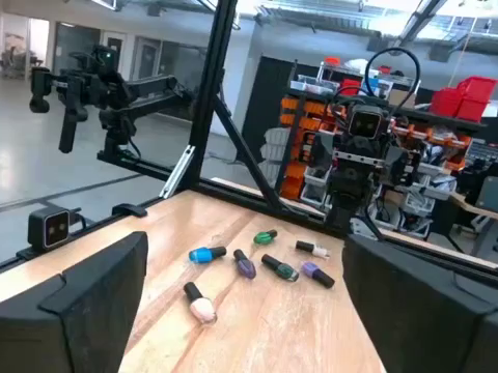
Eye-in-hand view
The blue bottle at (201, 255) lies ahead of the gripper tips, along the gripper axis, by 33.1 centimeters.
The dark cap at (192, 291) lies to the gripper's left.
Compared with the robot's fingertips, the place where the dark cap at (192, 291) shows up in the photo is lower.
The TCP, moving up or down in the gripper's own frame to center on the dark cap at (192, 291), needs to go 20.6 centimeters down.
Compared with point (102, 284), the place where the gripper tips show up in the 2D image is higher.
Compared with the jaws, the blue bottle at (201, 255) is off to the left.
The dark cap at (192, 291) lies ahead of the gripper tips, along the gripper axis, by 24.0 centimeters.
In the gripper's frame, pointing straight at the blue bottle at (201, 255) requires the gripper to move down.
